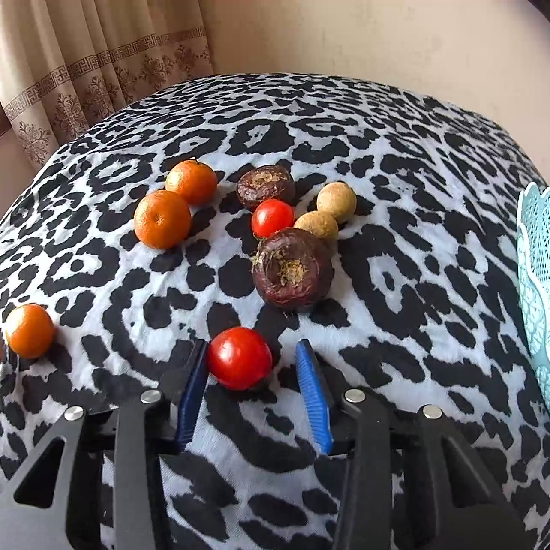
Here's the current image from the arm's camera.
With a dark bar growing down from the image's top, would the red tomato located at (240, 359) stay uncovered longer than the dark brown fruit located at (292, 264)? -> yes
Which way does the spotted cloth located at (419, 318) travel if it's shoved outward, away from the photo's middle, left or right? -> right
